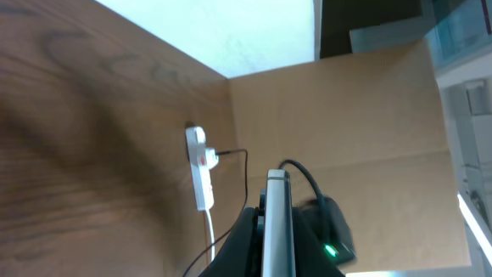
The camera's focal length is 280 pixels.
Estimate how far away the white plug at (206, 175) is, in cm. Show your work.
True size ≈ 20.5 cm
Endpoints: (198, 126), (211, 206)
Apparent size = √((211 - 198)² + (206 - 126)²) = 81 px
Depth = focal length × true size / apparent size = 280 × 20.5 / 81 = 70.9 cm
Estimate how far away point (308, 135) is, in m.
1.048
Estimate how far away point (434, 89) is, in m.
0.959
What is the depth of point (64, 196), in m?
0.332
